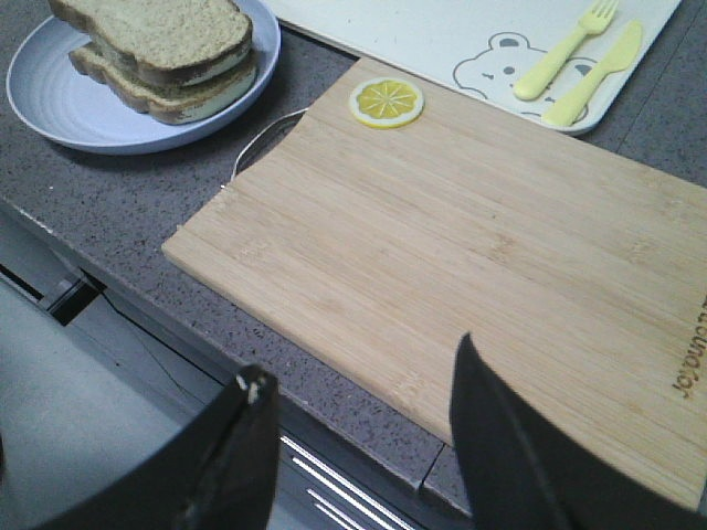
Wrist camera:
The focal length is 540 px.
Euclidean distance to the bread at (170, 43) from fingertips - 38.2 cm
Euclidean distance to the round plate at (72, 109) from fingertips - 43.8 cm
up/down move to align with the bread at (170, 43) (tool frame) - 7.3 cm up
